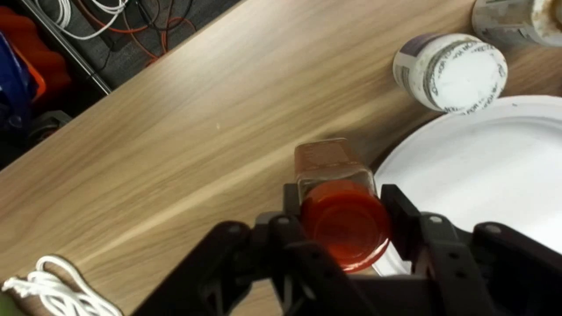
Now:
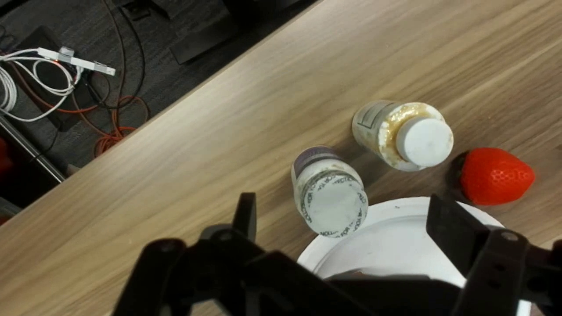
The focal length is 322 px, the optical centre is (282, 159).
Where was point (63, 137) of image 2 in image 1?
[115, 57]
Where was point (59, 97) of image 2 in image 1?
[111, 15]
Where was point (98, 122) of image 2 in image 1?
[147, 44]
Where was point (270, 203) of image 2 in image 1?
[364, 96]
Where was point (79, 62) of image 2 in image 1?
out of view
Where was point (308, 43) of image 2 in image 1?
out of view
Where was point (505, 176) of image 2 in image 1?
out of view
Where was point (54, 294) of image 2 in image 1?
[145, 172]
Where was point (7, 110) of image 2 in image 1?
[62, 27]
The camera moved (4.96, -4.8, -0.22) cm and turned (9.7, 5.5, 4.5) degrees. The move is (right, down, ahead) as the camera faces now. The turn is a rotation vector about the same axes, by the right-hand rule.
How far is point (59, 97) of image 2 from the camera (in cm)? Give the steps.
Same point in image 1: (111, 15)
Lens distortion: small
Without the rotation = (111, 15) rotated by (-9.7, -5.5, -4.5) degrees = (71, 85)
Parallax in x = 71 - 59 = 12 px
Pixels from centre = 71 - 282 = -211 px
Depth = (focal length * move right - pixels from centre * move ahead) / parallax = (322 * 4.96 - (-211) * (-0.22)) / 12 = (1597.12 - 46.42) / 12 = 1550.7 / 12 = 129.2 cm
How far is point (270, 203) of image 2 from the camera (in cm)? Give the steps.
Same point in image 1: (364, 96)
Lens distortion: small
Without the rotation = (364, 96) rotated by (-9.7, -5.5, -4.5) degrees = (328, 147)
Parallax in x = 328 - 270 = 58 px
Pixels from centre = 328 - 282 = 46 px
Depth = (focal length * move right - pixels from centre * move ahead) / parallax = (322 * 4.96 - 46 * (-0.22)) / 58 = (1597.12 - (-10.12)) / 58 = 1607.24 / 58 = 27.7 cm
